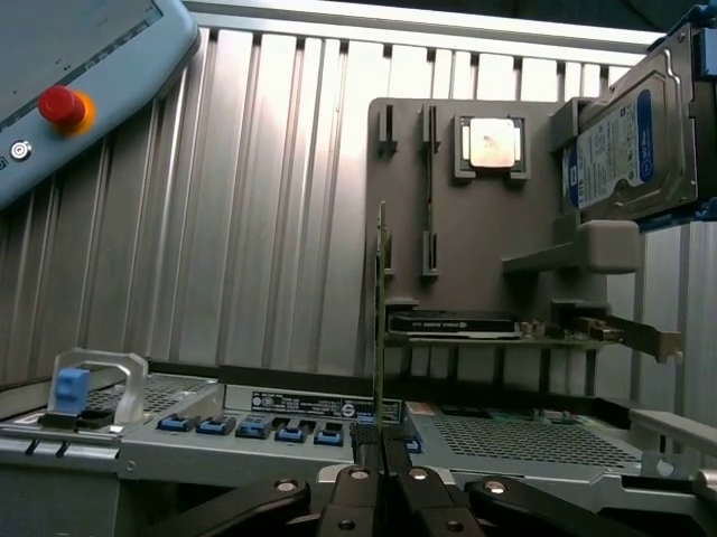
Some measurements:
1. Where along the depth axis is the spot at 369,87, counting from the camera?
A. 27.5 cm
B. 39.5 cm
B
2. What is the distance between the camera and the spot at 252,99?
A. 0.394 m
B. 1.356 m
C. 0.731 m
A
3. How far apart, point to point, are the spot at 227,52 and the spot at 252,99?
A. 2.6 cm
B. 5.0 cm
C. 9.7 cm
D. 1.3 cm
B
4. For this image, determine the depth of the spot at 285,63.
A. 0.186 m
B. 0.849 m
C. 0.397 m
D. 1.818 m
C
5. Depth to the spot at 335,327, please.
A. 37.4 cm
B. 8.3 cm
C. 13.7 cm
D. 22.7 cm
A
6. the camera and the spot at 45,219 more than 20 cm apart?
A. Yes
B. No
A
